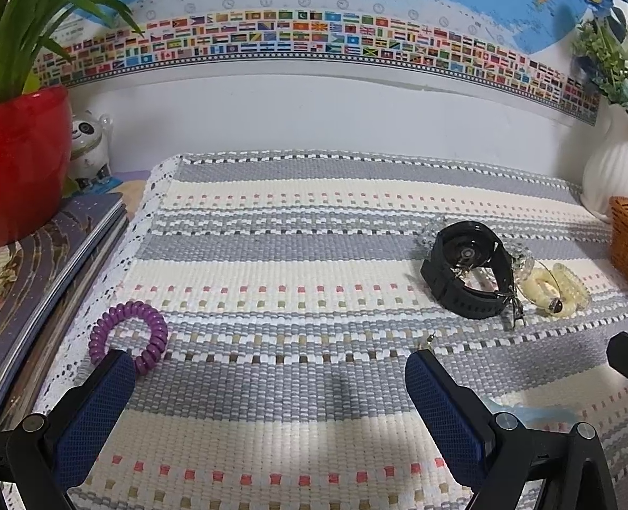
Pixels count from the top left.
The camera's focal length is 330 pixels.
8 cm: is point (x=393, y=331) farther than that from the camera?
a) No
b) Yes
b) Yes
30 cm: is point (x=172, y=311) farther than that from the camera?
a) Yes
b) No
b) No
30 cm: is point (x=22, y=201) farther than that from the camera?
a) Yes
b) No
b) No
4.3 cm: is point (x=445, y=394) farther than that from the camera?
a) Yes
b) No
a) Yes
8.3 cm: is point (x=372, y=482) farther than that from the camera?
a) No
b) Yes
b) Yes
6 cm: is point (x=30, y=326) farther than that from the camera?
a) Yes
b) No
a) Yes
